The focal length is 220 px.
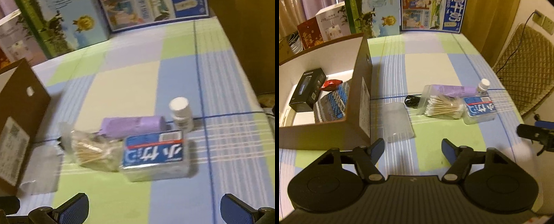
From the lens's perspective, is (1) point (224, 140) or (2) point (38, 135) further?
(2) point (38, 135)

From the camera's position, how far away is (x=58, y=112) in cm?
44.1

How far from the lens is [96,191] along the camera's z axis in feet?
0.937

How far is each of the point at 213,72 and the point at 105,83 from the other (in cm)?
21.4

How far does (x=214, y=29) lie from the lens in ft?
1.627

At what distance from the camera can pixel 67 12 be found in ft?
1.781

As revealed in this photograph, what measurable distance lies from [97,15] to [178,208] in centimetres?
50.9

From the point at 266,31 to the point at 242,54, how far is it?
12.4 cm

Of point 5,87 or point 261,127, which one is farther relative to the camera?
point 5,87

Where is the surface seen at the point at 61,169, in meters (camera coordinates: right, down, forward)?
(-0.120, 0.087, 0.333)

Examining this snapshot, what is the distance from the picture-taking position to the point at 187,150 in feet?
0.864

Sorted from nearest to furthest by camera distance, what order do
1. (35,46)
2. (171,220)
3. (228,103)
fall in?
(171,220)
(228,103)
(35,46)

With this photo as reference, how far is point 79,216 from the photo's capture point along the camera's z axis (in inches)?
4.23

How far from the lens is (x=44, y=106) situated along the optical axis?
1.498 feet

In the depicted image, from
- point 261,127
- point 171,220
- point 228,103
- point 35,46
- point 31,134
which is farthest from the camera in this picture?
point 35,46

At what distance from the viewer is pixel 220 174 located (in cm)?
25.0

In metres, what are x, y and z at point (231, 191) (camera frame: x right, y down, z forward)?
(0.108, 0.089, 0.229)

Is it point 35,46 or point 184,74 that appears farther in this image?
point 35,46

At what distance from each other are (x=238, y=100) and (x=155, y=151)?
15.9 cm

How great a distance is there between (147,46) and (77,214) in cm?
46.3

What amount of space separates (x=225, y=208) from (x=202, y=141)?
0.609ft

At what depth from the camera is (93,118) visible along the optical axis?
1.282ft

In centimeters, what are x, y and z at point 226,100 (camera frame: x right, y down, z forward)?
(13.7, -2.0, 32.9)
